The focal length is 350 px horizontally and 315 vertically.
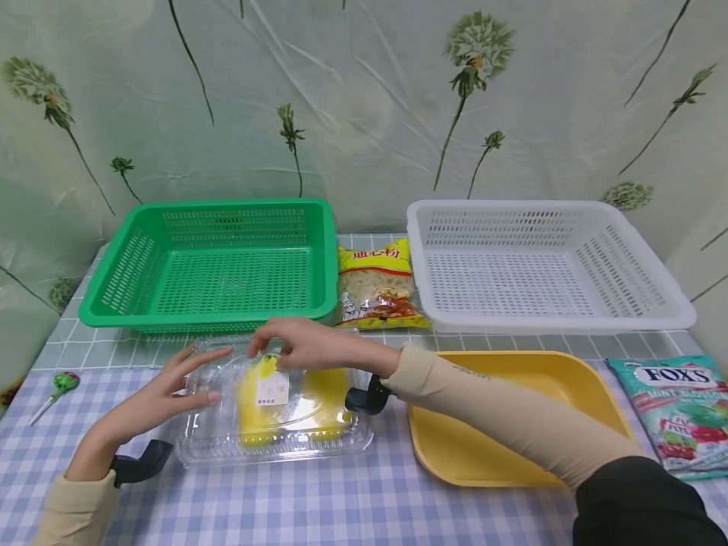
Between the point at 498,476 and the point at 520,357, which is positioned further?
the point at 520,357

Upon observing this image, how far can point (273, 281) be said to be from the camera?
61.5 cm

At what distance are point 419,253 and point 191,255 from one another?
1.365 feet

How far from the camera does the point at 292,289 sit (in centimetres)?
60.6

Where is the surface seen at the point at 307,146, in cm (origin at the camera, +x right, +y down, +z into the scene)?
(-9.0, -22.5, 56.2)

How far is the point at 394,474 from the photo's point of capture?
438 millimetres

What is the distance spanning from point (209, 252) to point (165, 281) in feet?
0.33

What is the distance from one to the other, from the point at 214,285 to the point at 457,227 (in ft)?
1.48

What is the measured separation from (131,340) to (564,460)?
57.1 centimetres

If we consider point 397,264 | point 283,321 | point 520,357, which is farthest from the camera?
point 397,264

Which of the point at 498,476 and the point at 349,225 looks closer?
the point at 498,476

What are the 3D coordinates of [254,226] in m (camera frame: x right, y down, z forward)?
(-0.229, -0.107, 0.724)

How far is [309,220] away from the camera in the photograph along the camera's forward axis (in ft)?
2.05

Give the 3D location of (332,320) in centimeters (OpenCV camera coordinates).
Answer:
(-5.1, 8.3, 56.0)

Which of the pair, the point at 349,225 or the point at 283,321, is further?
the point at 349,225

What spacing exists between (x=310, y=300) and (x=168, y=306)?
23.9 cm

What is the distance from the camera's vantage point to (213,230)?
27.74 inches

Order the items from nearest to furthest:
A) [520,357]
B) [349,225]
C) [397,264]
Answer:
[520,357], [397,264], [349,225]

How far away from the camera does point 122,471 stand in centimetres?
33.4

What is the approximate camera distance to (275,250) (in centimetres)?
66.4

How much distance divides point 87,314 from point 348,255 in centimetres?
39.4

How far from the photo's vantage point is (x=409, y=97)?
0.54 m

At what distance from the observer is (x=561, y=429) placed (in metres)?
0.32
